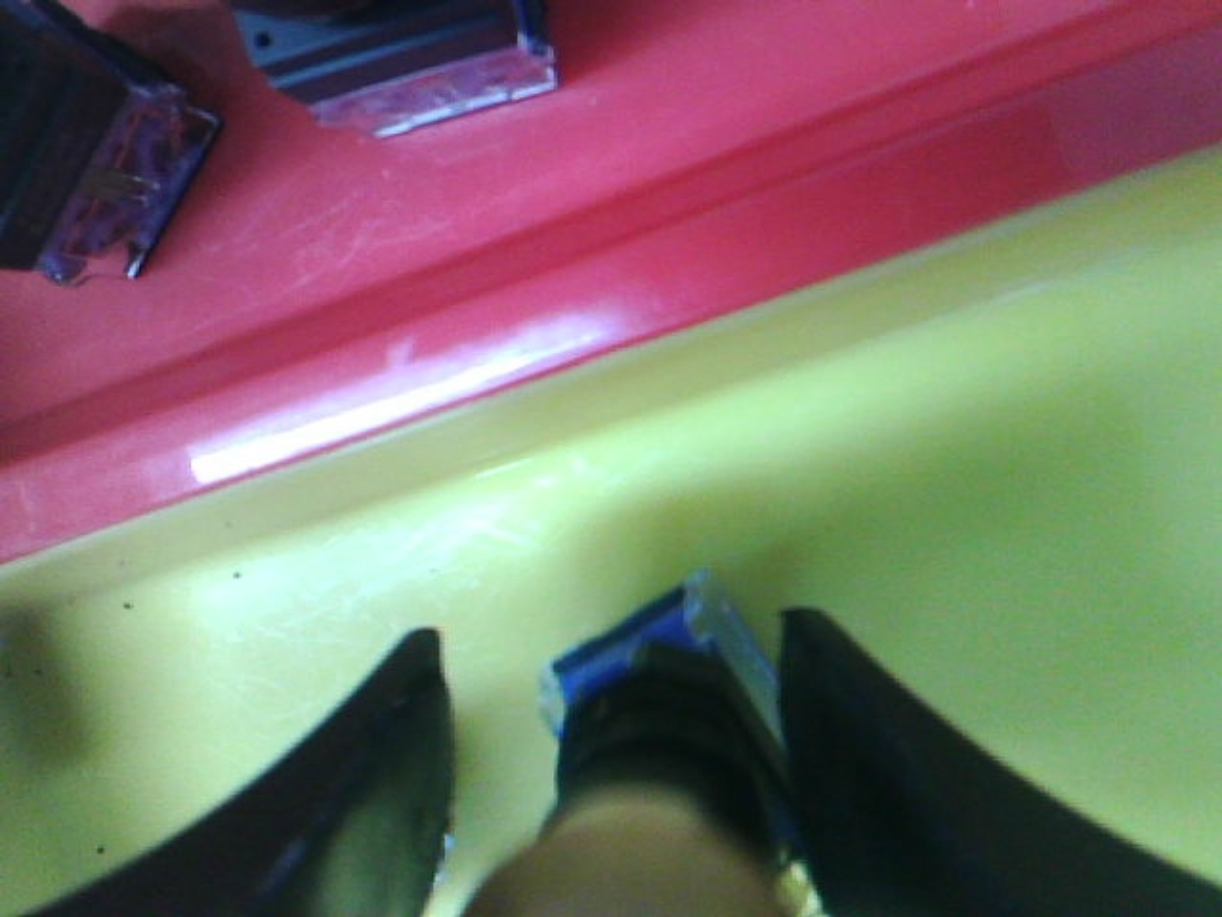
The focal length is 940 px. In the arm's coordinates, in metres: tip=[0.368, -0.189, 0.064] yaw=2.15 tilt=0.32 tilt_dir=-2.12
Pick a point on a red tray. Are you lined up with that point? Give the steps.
Red tray: pixel (346, 285)
Going straight down, the gripper lands at: (628, 694)
Gap right in the image ≈ -0.053 m
Gap up in the image ≈ 0.056 m
Image right, in the arm's axes = (cos(yaw), sin(yaw)) = (cos(2.15), sin(2.15)) = (-0.547, 0.837)
Image up, in the arm's axes = (-sin(yaw), cos(yaw)) = (-0.837, -0.547)
Move = gap right × image right + gap up × image up = -0.053 × (-0.547, 0.837) + 0.056 × (-0.837, -0.547) = (-0.018, -0.075) m
Goal = tip + move = (0.368, -0.189) + (-0.018, -0.075) = (0.350, -0.264) m
Distance to move = √((-0.018)² + (-0.075)²) = 0.077 m
Lined up (within 0.02 m)? 0.077 ≥ 0.02, so no
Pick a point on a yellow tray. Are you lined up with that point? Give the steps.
Yellow tray: pixel (951, 447)
Going straight down, the gripper lands at: (628, 694)
Gap right in the image ≈ 0.047 m
Gap up in the image ≈ 0.026 m
Image right, in the arm's axes = (cos(yaw), sin(yaw)) = (cos(2.15), sin(2.15)) = (-0.547, 0.837)
Image up, in the arm's axes = (-sin(yaw), cos(yaw)) = (-0.837, -0.547)
Move = gap right × image right + gap up × image up = 0.047 × (-0.547, 0.837) + 0.026 × (-0.837, -0.547) = (-0.047, 0.025) m
Goal = tip + move = (0.368, -0.189) + (-0.047, 0.025) = (0.321, -0.164) m
Distance to move = √((-0.047)² + 0.025²) = 0.053 m
Lined up (within 0.02 m)? 0.053 ≥ 0.02, so no
